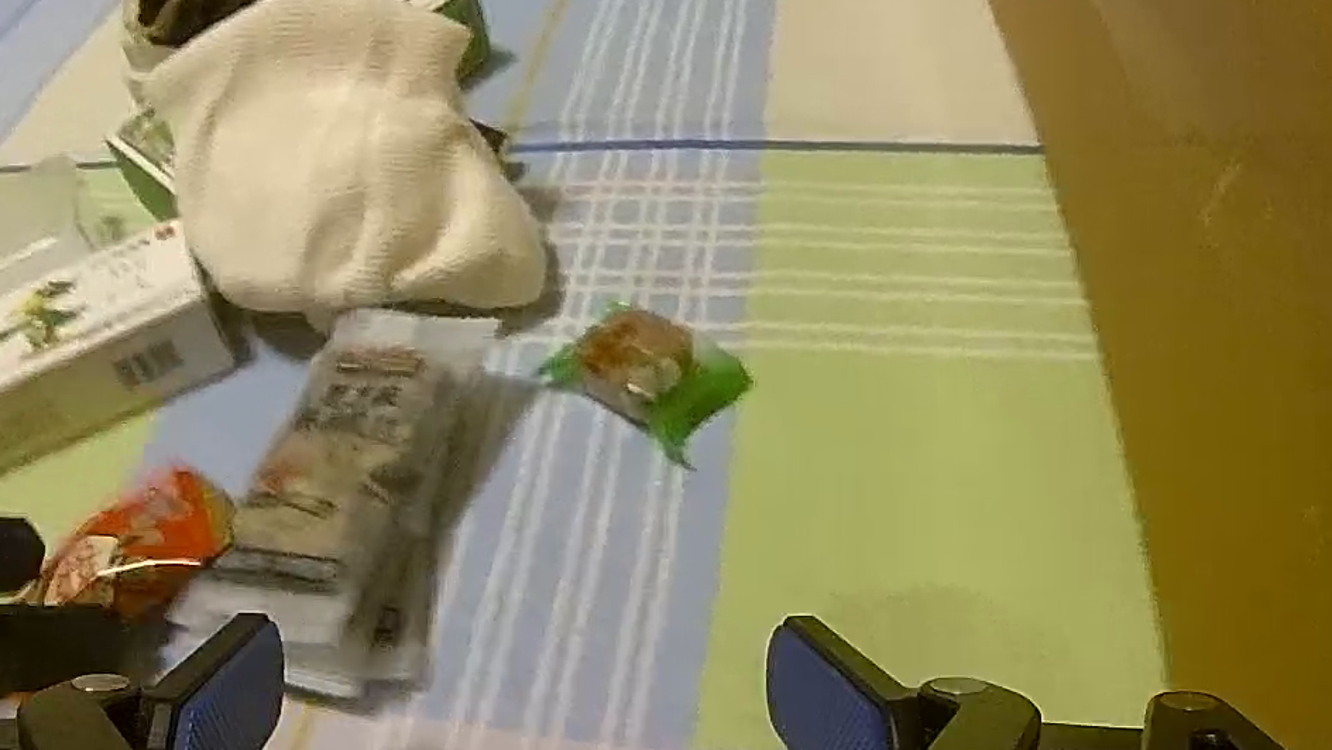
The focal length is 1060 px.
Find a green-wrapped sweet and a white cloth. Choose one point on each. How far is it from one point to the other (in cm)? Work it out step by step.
Green-wrapped sweet: at (649, 373), depth ≈ 22.3 cm
White cloth: at (346, 168), depth ≈ 23.8 cm
Offset across the image ≈ 8.2 cm
Depth offset = 23.8 − 22.3 = 1.5 cm
Distance = √(offset across the image² + depth offset²) = √(8.2² + 1.5²) = 8.3 cm
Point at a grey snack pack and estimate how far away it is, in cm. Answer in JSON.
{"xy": [367, 493], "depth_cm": 20.4}
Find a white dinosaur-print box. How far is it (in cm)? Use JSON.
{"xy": [35, 366], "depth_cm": 24.7}
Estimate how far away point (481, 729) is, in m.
0.190
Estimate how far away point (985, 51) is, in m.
0.293
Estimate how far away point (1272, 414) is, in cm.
12.1
